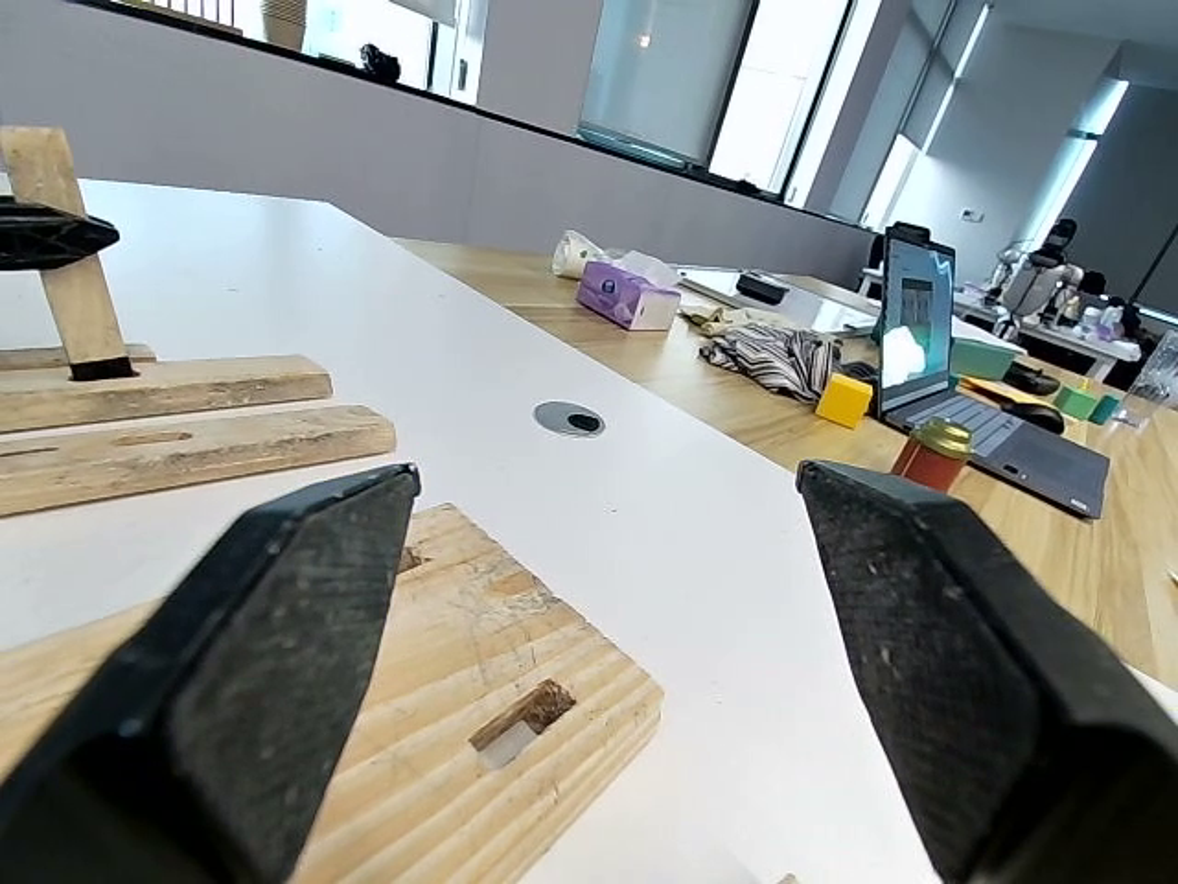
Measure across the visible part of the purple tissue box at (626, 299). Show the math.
True size ≈ 14.6 cm
Opposite edges: (580, 281), (672, 317)
Size in pixels = √((672 - 580)² + (317 - 281)²) = 99 px
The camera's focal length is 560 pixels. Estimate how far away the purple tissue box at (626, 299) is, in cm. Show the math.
Distance = focal length · true size / size in pixels = 560 · 14.6 / 99 = 82.6 cm
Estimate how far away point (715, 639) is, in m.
0.270
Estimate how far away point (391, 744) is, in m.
0.160
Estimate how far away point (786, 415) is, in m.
0.614
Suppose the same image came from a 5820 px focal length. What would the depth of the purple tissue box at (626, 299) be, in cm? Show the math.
Distance = focal length · true size / size in pixels = 5820 · 14.6 / 99 = 858.3 cm
